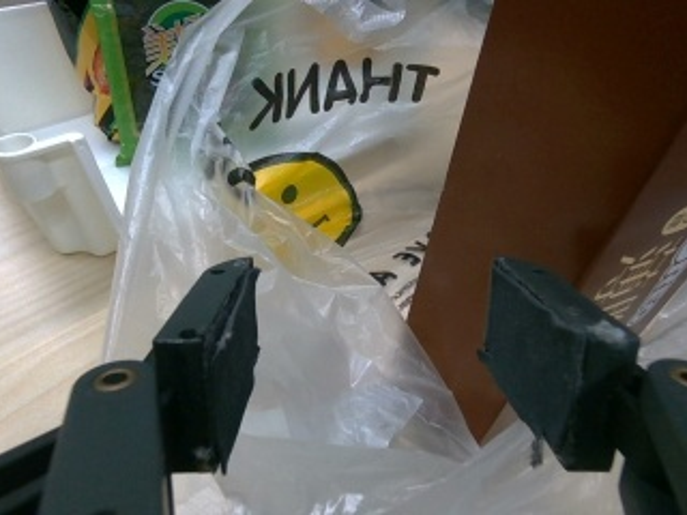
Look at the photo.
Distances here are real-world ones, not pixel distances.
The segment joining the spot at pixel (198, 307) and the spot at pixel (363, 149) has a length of 23.4 cm.
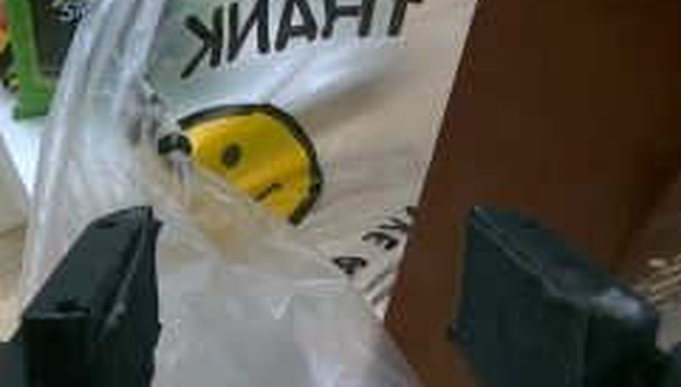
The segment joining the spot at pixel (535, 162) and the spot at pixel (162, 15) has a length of 15.8 cm.
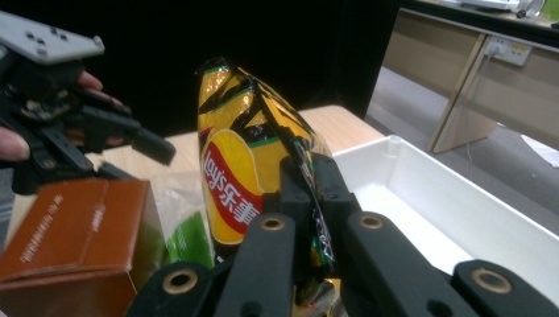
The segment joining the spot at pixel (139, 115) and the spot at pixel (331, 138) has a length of 95.7 cm.
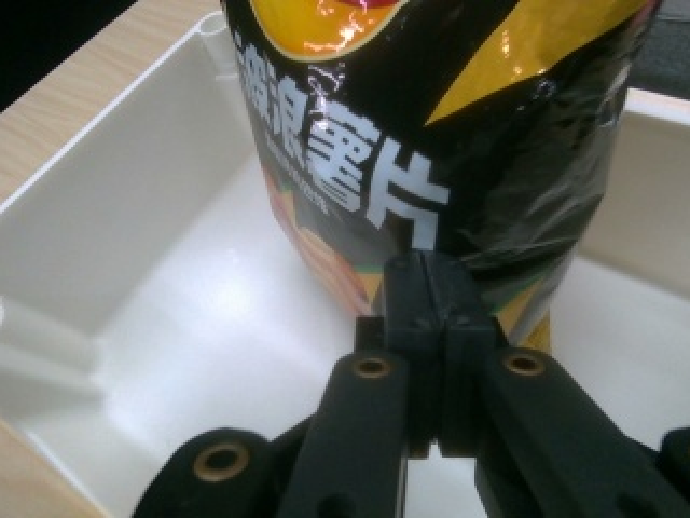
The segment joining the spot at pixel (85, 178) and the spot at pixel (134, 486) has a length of 13.7 cm.
